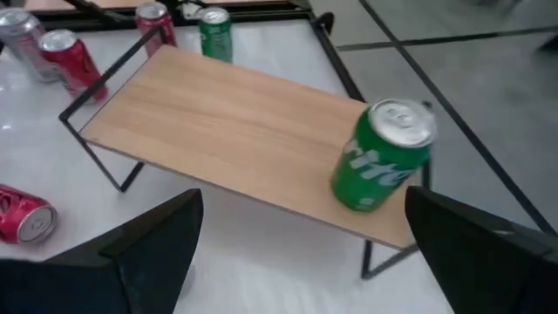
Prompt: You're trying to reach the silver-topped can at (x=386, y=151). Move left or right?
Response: right

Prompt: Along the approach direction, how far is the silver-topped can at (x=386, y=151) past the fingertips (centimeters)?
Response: 11 cm

